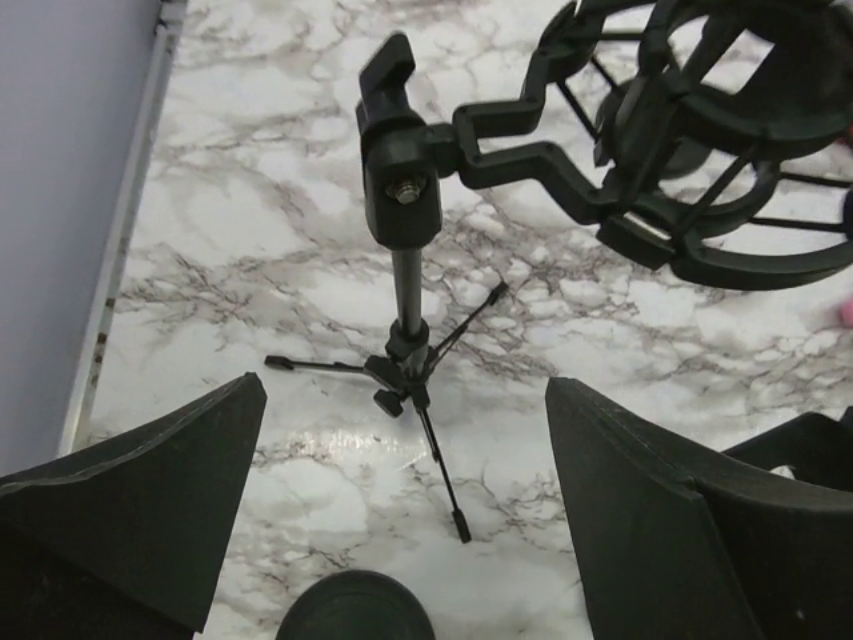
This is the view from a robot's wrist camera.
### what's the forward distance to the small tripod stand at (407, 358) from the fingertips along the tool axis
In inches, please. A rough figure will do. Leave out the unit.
3

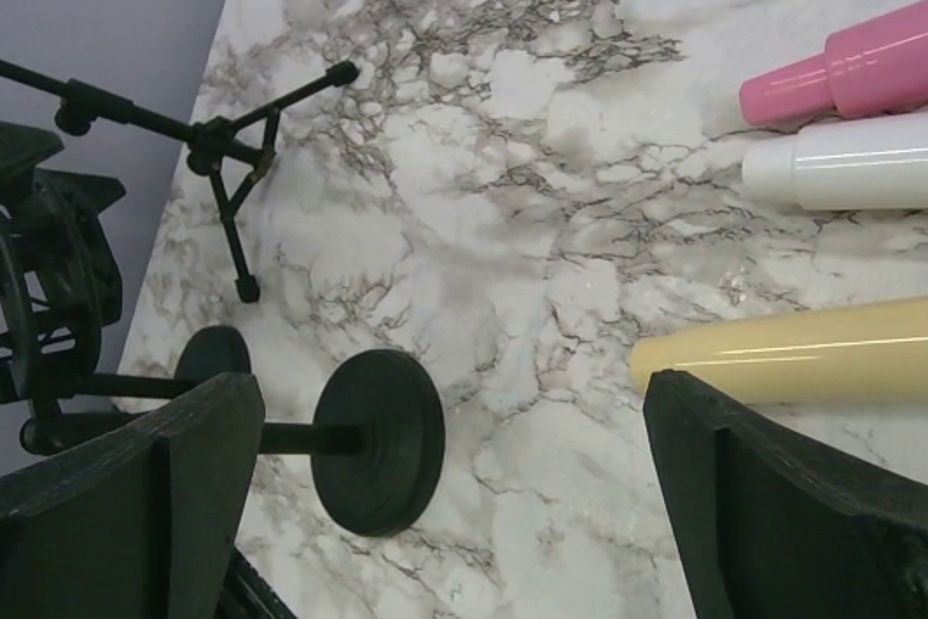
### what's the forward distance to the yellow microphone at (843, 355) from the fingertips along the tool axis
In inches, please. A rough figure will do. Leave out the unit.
2

